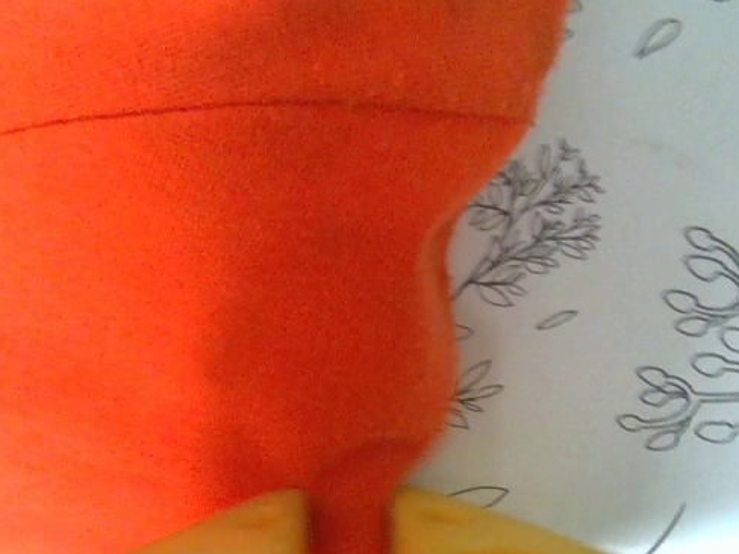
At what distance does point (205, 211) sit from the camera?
0.08m

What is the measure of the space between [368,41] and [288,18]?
0.01 m

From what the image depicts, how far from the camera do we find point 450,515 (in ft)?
0.26

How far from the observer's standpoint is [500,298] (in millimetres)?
85

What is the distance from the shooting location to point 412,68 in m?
0.07

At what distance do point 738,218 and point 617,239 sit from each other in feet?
0.05

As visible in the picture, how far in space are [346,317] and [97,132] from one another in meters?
0.04

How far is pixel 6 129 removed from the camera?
7.6 cm

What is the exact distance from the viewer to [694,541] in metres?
0.10

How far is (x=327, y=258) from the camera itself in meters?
0.08

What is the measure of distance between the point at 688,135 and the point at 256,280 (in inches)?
2.40

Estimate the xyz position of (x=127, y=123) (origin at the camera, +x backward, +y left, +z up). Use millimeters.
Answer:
(-75, 31, 20)

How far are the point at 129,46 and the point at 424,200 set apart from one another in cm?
4.3

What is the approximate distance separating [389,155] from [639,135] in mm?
33

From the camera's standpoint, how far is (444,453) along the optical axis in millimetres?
91

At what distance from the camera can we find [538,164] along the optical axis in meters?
0.08

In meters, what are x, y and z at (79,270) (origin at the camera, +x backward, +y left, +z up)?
(-0.081, 0.041, 0.001)

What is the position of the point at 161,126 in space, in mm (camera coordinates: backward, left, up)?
(-75, 27, 20)
